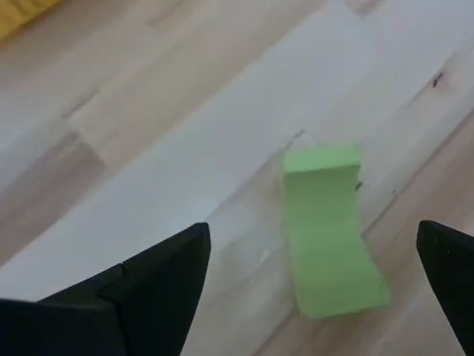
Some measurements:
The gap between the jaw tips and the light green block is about 2.1cm.
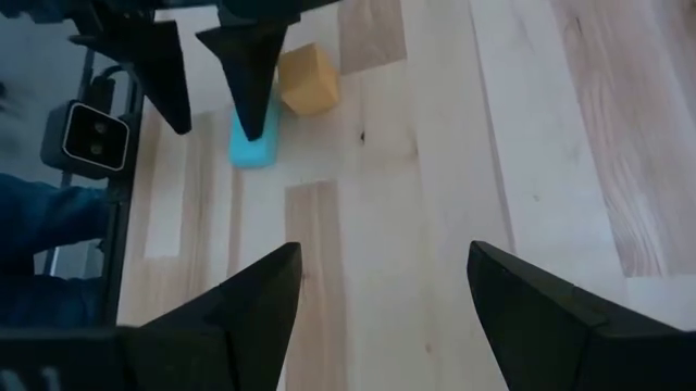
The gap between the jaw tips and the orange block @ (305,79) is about 14.5cm.
